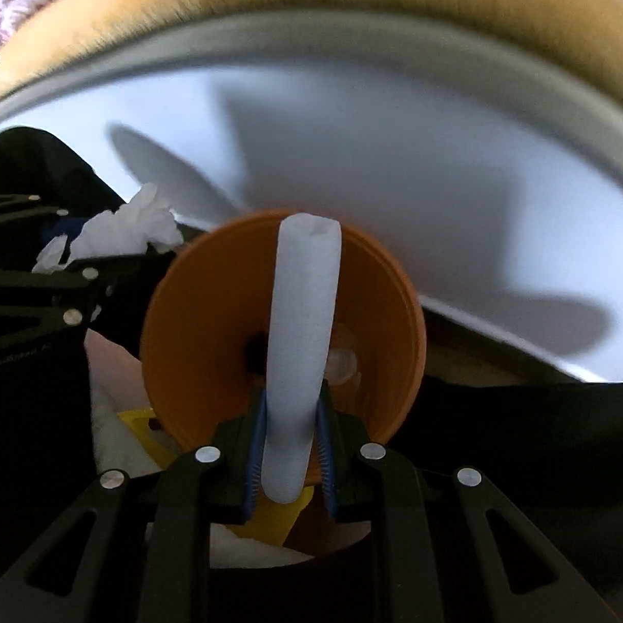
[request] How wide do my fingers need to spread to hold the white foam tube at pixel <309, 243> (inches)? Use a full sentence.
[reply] From the image, the width of the white foam tube at pixel <309, 243> is estimated at 0.8 inches.
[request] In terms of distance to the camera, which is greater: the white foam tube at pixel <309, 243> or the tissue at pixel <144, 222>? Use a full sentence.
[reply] In terms of distance to the camera, between the white foam tube at pixel <309, 243> and the tissue at pixel <144, 222> the larger belongs to the tissue.
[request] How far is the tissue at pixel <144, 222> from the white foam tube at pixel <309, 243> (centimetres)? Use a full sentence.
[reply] The distance from the tissue at pixel <144, 222> to the white foam tube at pixel <309, 243> is 8.9 centimetres.
